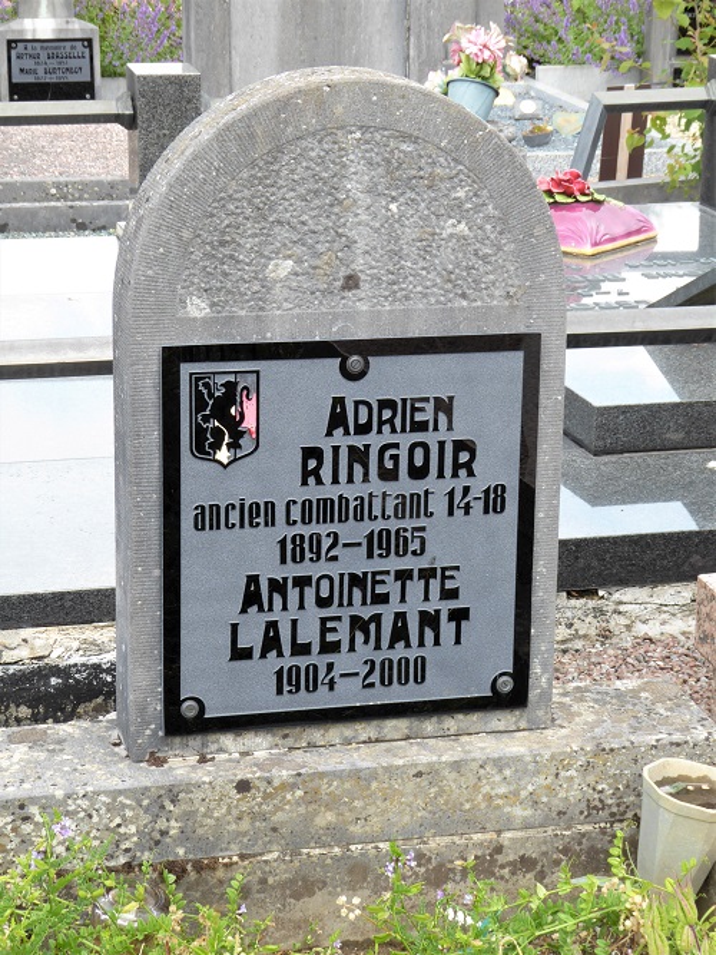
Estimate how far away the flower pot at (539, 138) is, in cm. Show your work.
Edges: (522, 136), (552, 136)
Actual size ≈ 22.7 cm
Size in pixels = 552 - 522 = 30 px
Focal length ≈ 1590 px
Distance from the camera = focal length * actual size / size in pixels = 1590 * 22.7 / 30 = 1203.1 cm
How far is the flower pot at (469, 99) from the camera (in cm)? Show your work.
Edges: (448, 81), (493, 107)
Actual size ≈ 31.5 cm
Size in pixels = sqrt((493 - 448)^2 + (107 - 81)^2) = 52 px
Distance from the camera = focal length * actual size / size in pixels = 1590 * 31.5 / 52 = 963.2 cm
